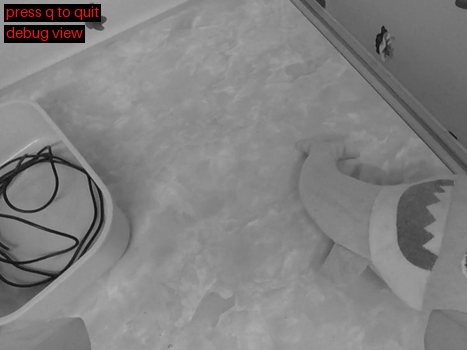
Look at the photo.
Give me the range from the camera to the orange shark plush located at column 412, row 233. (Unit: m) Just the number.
0.249
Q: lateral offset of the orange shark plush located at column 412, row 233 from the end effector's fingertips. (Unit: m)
right by 0.119
